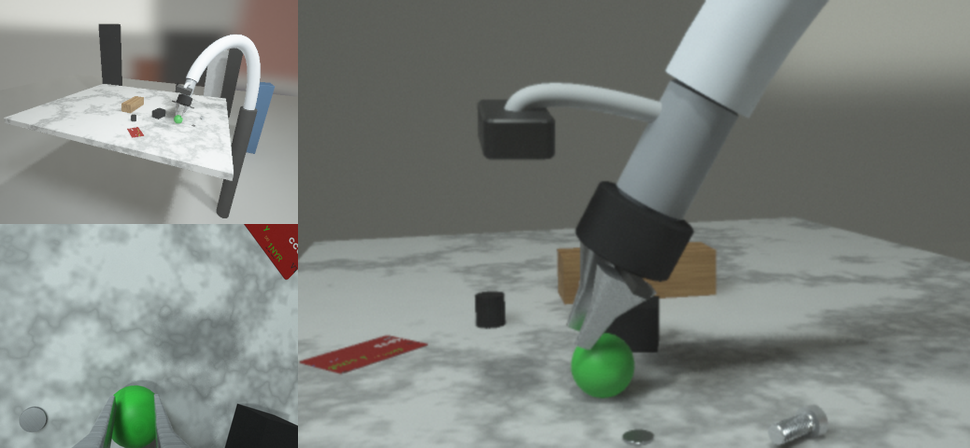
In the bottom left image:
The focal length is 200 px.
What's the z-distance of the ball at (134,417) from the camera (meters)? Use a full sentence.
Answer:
Measured from the camera, the ball at (134,417) is 0.125 m away.
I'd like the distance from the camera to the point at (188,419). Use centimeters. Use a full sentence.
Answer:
Seen from the camera, the point at (188,419) lies at a depth of 17.6 cm.
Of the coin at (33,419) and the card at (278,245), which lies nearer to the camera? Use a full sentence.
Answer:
Between the coin at (33,419) and the card at (278,245), the one that comes first in depth is the coin.
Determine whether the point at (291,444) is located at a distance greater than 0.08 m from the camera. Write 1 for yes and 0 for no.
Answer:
1
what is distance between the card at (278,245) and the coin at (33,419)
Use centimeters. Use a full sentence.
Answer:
The Euclidean distance from the card at (278,245) to the coin at (33,419) measures 27.0 cm.
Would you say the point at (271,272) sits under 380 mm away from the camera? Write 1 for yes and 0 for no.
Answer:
1
